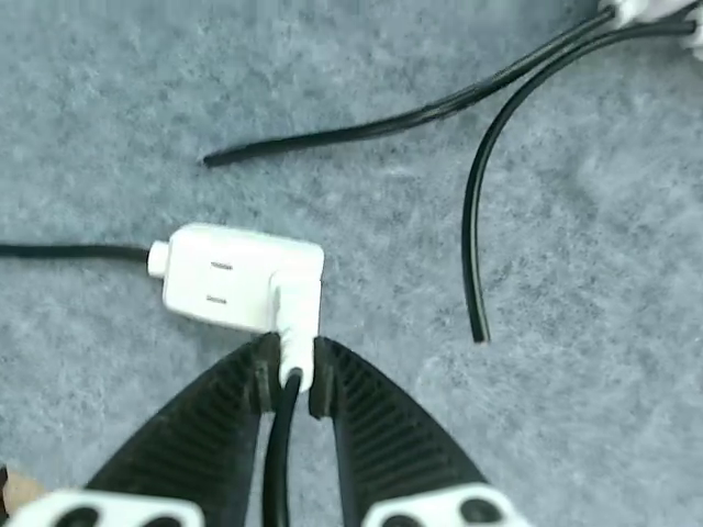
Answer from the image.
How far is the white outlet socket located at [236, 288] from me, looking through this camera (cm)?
Roughly 16.2cm.
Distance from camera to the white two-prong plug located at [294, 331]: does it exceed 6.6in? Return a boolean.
False
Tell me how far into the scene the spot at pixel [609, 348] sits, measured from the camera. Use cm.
About 18.4cm.
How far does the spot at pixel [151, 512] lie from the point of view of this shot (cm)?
Somewhere near 7.1cm.
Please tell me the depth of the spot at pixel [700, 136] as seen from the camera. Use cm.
16.5cm from the camera.
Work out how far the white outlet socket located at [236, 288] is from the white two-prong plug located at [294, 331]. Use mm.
The distance is about 39mm.
